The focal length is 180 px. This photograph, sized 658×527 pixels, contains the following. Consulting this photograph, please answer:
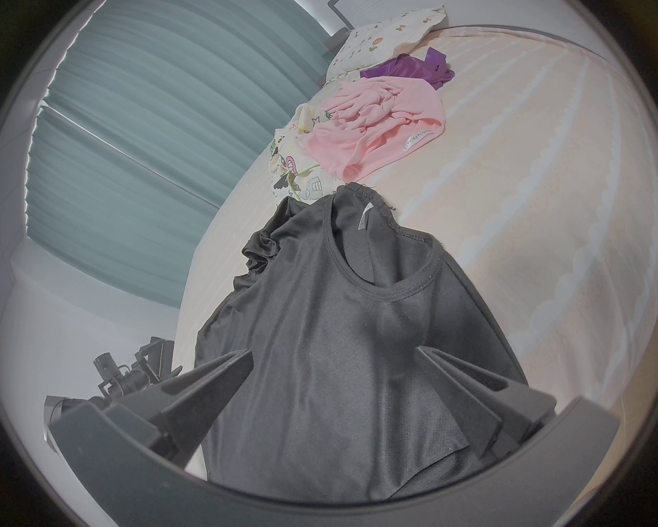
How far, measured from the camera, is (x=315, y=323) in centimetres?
19.1

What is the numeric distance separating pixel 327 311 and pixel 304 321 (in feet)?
0.102

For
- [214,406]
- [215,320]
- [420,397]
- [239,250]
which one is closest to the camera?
[214,406]

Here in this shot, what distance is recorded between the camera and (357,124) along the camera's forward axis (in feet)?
0.781

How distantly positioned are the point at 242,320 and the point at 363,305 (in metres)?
0.233

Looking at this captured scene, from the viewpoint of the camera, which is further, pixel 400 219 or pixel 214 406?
pixel 400 219

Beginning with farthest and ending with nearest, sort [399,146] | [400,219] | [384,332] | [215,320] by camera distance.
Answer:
[215,320] → [399,146] → [400,219] → [384,332]

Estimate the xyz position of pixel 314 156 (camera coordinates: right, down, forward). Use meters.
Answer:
(-0.021, -0.163, 0.245)

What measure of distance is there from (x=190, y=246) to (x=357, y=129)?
199.1 centimetres

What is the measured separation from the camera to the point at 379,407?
111 mm

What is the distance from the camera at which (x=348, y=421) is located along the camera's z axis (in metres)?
0.124

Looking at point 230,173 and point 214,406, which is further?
point 230,173

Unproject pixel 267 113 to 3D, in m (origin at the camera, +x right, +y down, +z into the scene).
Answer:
(-0.470, -1.160, 1.073)

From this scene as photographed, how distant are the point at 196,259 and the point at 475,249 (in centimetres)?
134.1

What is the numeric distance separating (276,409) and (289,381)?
44 millimetres

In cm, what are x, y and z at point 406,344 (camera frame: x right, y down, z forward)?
(6.0, 6.2, 12.3)

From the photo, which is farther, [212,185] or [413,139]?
[212,185]

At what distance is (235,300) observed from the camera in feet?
1.046

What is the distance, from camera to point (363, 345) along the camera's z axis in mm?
147

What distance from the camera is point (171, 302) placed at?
1.938 meters

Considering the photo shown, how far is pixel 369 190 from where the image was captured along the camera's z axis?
0.619 feet

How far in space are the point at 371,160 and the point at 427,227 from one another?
137 mm

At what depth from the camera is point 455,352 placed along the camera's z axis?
10.0cm
